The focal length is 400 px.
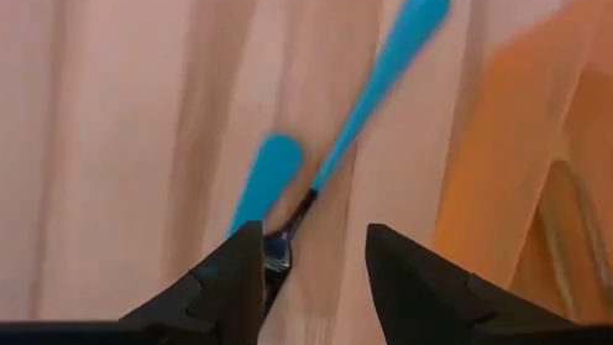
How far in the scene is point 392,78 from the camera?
0.20m

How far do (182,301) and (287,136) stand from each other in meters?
0.14

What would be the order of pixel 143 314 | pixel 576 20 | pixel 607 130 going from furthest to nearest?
pixel 607 130, pixel 576 20, pixel 143 314

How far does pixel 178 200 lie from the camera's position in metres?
0.19

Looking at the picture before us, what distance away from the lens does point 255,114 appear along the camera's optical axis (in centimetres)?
19.0

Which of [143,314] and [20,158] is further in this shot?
[20,158]

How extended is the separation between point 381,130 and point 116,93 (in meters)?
0.13

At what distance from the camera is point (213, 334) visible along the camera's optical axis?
5.5 cm

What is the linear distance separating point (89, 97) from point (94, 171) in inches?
1.35

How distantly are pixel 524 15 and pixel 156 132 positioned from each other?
0.19m

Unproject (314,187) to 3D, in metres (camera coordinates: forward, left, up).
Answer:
(0.197, -0.004, -0.007)

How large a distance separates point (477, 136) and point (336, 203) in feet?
0.25

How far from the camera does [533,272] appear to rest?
0.22 m

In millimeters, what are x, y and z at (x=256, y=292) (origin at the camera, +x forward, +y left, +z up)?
(88, 11, -27)

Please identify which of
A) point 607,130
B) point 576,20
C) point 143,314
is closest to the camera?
point 143,314

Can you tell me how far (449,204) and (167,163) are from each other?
0.14 m

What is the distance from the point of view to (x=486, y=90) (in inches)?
8.08

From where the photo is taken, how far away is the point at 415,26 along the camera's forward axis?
19.6 cm

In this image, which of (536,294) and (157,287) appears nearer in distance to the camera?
(157,287)

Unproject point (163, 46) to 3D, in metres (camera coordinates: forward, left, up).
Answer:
(0.179, 0.066, 0.058)

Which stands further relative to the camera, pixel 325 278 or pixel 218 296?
pixel 325 278

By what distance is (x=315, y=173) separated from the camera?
7.76 inches

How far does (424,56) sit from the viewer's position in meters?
0.20
